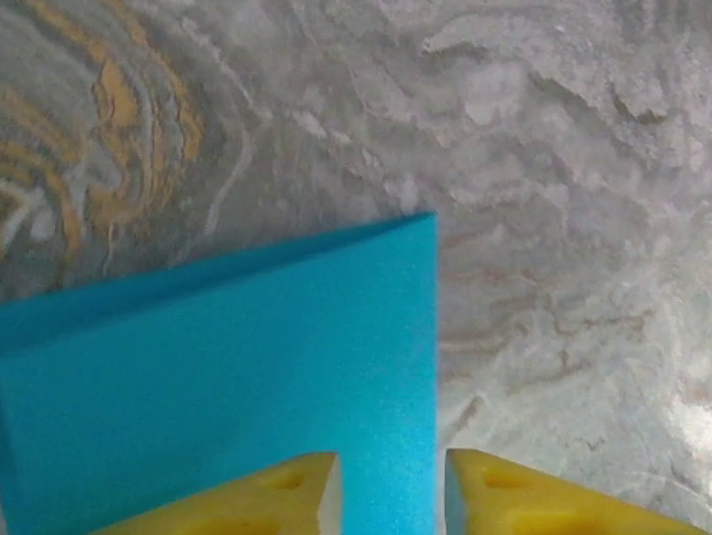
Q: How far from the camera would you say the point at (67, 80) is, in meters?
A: approximately 0.092 m
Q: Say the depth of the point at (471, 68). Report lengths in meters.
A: approximately 0.143 m
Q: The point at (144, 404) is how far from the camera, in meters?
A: approximately 0.106 m
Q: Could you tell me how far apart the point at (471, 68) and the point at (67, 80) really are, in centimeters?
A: approximately 9.0 cm
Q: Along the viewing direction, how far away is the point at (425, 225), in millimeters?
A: approximately 141 mm
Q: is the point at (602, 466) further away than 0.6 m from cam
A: no
